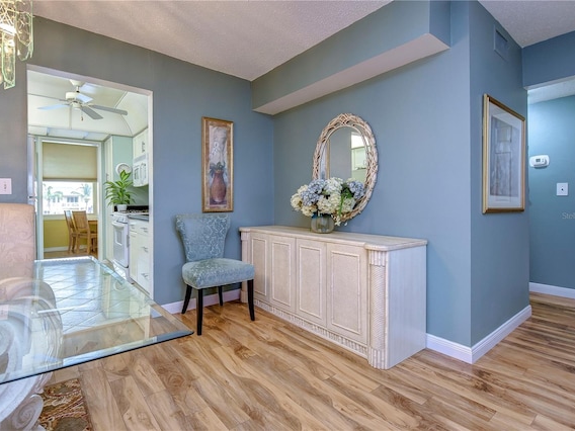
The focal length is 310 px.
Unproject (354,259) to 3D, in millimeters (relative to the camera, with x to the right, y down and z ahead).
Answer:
(474, 313, 2251)

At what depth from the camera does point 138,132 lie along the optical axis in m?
4.84

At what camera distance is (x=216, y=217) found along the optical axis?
3.10 metres

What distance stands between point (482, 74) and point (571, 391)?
6.67 feet

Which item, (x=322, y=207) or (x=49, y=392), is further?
(x=322, y=207)

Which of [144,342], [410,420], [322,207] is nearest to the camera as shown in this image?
[144,342]

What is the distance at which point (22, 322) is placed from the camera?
1.17 meters

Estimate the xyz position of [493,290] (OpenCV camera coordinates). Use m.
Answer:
(1.54, 0.57, 2.42)

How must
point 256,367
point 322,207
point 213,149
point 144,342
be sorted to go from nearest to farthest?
1. point 144,342
2. point 256,367
3. point 322,207
4. point 213,149

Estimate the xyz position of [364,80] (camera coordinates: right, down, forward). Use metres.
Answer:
(0.66, -1.16, 2.73)

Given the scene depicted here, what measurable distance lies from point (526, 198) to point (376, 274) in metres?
1.86

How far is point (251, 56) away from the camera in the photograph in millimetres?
2966

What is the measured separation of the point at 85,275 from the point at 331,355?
68.7 inches

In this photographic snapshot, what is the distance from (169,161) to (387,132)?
2.00 meters

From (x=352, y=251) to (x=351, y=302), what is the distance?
0.36 metres

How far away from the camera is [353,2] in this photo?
2.20 metres

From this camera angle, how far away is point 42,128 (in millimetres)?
4604

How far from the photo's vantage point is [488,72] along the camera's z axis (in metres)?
2.34

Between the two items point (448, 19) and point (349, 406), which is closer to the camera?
point (349, 406)

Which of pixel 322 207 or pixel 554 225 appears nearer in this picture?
pixel 322 207

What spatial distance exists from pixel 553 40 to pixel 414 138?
1.57 meters

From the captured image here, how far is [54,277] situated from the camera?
1958 mm

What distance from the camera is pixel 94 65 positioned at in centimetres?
255
